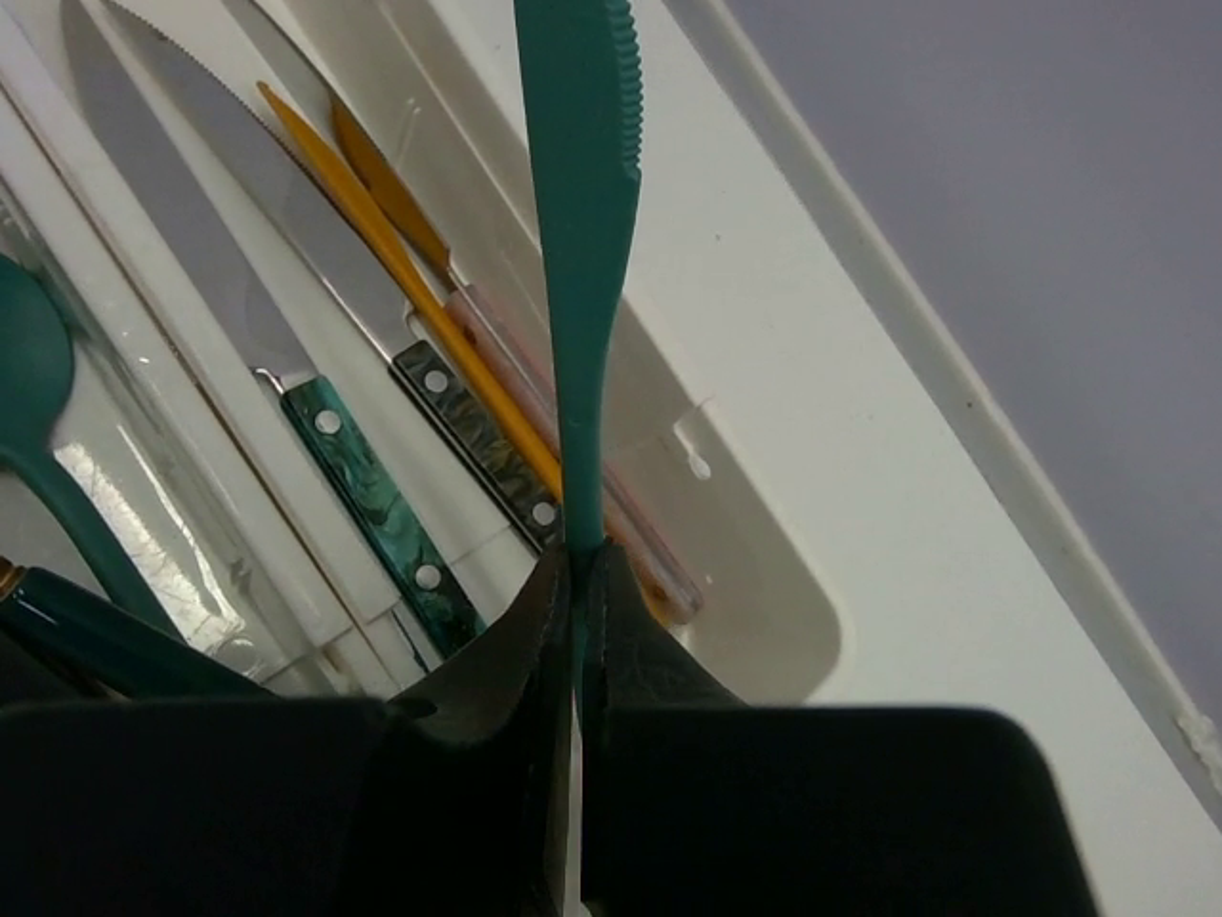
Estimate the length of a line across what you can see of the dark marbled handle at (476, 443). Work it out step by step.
Real size ≈ 1.3 cm
Opposite edges: (462, 456), (499, 426)
Size in pixels = sqrt((499 - 462)^2 + (456 - 426)^2) = 48 px
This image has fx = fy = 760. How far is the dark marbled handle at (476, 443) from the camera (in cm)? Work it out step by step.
Distance from the camera = focal length * real size / size in pixels = 760 * 1.3 / 48 = 20.6 cm
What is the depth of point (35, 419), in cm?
16.2
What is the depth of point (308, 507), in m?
0.132
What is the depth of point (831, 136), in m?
0.343
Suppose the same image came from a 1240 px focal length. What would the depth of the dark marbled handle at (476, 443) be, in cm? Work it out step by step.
Distance from the camera = focal length * real size / size in pixels = 1240 * 1.3 / 48 = 33.6 cm
